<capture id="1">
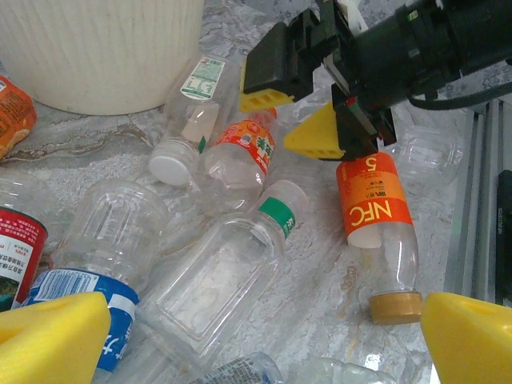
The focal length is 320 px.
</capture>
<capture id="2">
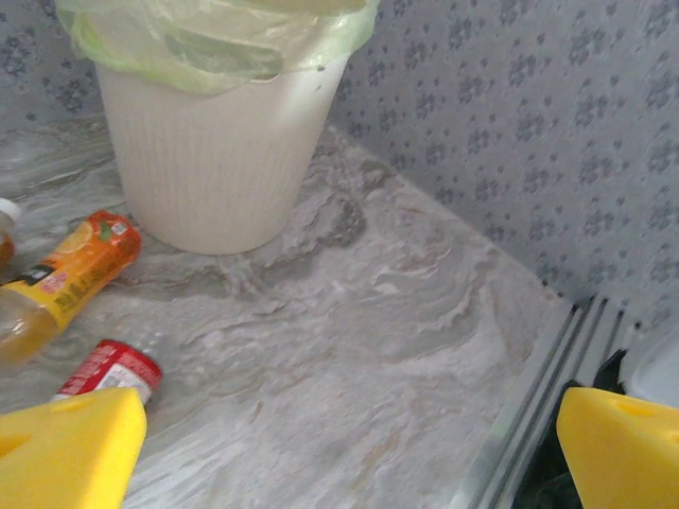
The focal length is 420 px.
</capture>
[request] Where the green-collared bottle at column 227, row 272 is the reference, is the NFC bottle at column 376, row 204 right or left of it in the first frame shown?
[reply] Right.
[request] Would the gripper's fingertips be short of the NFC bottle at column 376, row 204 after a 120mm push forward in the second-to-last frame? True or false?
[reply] True.
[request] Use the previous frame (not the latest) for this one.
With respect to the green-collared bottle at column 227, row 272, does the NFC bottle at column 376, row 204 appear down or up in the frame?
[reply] Up.
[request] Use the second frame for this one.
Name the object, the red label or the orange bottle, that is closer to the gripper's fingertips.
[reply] The red label.
